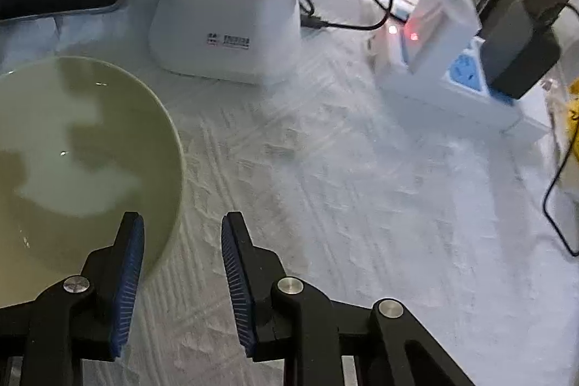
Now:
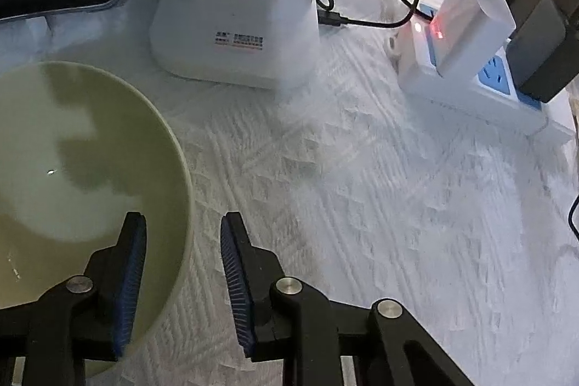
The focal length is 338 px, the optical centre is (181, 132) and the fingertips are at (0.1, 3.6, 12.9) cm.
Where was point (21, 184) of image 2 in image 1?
[32, 166]
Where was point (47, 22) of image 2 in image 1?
[56, 22]
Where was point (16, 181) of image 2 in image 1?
[28, 164]
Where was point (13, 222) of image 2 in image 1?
[24, 200]
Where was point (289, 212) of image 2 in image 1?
[270, 192]
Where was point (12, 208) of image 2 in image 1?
[23, 188]
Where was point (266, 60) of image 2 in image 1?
[252, 58]
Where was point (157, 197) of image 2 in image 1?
[154, 177]
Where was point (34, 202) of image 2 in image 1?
[44, 181]
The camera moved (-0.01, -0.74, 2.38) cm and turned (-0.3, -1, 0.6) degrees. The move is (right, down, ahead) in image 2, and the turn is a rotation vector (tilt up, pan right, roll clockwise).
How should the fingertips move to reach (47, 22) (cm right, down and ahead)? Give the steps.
In image 1: (56, 22)
Lens distortion: large, but it mostly cancels out here
With the camera's turn undone = (56, 22) rotated by (0.3, 1, -0.6) degrees = (61, 22)
Shift in x = 61 - 47 = 14 px
Pixels from centre = 61 - 181 = -120 px
Depth = (focal length * move right - pixels from centre * move ahead) / shift = (338 * (-0.01) - (-120) * 2.38) / 14 = (-3.38 - (-285.6)) / 14 = 282.22 / 14 = 20.2 cm
Right of the camera ≈ -8.8 cm
Down from the camera ≈ -7.3 cm
Offset = (right, down, depth) - fingertips = (-8.8, -7.3, 20.2) - (0.1, 3.6, 12.9) = (-8.9, -10.9, 7.3) cm
Would closing now pinch that exact spot? no
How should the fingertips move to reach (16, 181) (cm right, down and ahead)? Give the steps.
In image 1: (28, 164)
Lens distortion: too large to triangulate
Depth ≈ 15.2 cm
Right of the camera ≈ -8.2 cm
Down from the camera ≈ 2.4 cm
Offset = (right, down, depth) - fingertips = (-8.2, 2.4, 15.2) - (0.1, 3.6, 12.9) = (-8.3, -1.2, 2.3) cm
Would closing now pinch that exact spot? no
